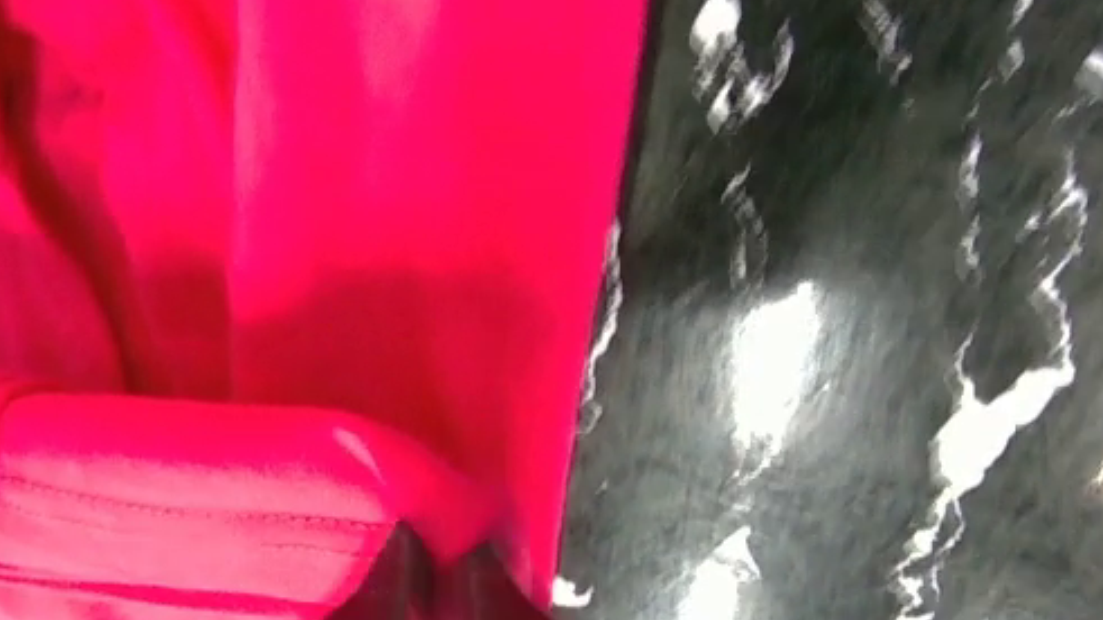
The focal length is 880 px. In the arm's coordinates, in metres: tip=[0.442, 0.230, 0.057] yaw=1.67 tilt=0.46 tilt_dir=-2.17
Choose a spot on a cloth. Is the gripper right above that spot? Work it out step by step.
Cloth: at (203, 187)
Where the gripper would land: (438, 537)
Offset right in the picture ≈ -0.060 m
Offset up in the picture ≈ 0.044 m
Picture right, in the arm's axes = (cos(yaw), sin(yaw)) = (cos(1.67), sin(1.67)) = (-0.099, 0.995)
Picture up, in the arm's axes = (-sin(yaw), cos(yaw)) = (-0.995, -0.099)
Move = offset right × picture right + offset up × picture up = -0.060 × (-0.099, 0.995) + 0.044 × (-0.995, -0.099) = (-0.038, -0.064) m
Target = tip + move = (0.442, 0.230) + (-0.038, -0.064) = (0.404, 0.166) m
Length of the move = √((-0.038)² + (-0.064)²) = 0.074 m
Lined up (within 0.02 m)? 0.074 ≥ 0.02, so no
